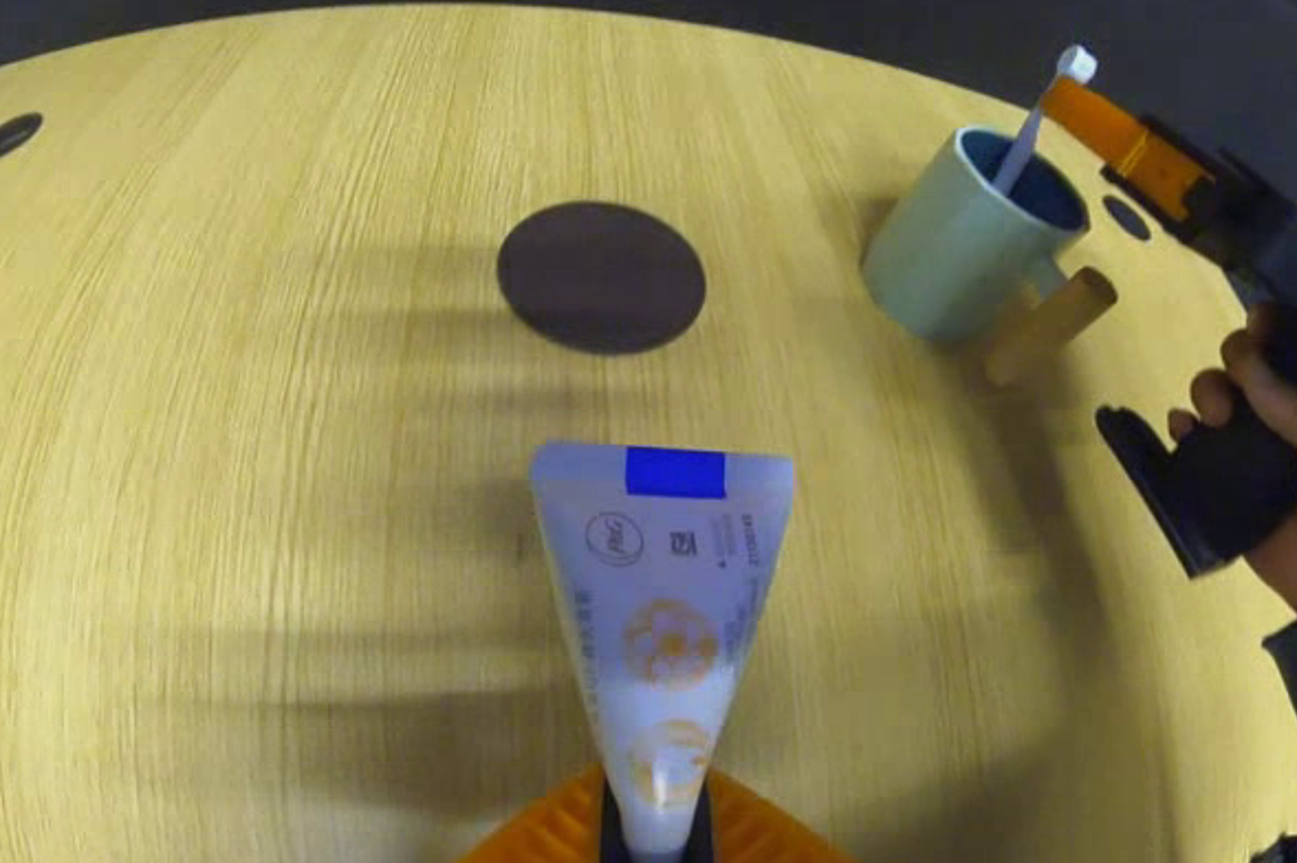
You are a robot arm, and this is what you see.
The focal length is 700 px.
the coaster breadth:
0.104 m
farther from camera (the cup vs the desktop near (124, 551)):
the cup
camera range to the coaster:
0.325 m
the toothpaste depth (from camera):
0.123 m
